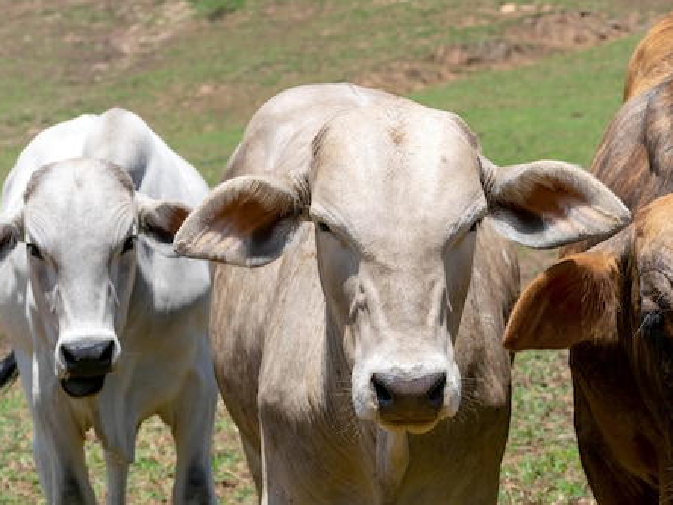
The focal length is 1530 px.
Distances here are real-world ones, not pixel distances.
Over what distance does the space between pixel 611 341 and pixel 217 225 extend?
1.23m

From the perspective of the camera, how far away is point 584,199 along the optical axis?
3.95 meters

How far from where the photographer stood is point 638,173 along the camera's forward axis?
15.8ft

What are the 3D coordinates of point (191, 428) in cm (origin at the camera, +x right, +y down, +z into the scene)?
(-61, 74, 649)

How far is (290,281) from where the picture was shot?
4581 millimetres

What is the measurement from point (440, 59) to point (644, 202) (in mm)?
16237

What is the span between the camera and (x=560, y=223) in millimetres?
3977

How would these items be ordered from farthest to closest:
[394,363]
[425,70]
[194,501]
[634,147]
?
[425,70] > [194,501] > [634,147] > [394,363]

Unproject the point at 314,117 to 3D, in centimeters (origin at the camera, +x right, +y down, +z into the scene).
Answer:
(-8, -50, 568)

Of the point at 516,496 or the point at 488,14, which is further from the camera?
the point at 488,14

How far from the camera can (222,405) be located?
367 inches

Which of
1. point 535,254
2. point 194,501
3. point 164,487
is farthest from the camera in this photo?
point 535,254

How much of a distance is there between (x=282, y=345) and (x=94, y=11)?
20487 millimetres

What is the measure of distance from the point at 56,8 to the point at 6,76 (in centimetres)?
300

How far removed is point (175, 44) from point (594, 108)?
7988 mm

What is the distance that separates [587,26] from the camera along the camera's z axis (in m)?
21.4

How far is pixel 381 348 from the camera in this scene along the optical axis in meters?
3.49

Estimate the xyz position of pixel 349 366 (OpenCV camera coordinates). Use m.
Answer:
(0.03, 0.29, 3.88)

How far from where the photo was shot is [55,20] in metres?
23.9

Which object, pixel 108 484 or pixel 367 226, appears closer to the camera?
pixel 367 226

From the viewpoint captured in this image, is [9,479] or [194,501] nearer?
[194,501]

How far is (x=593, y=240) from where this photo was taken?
15.8 feet

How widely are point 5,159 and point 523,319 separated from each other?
1434 centimetres
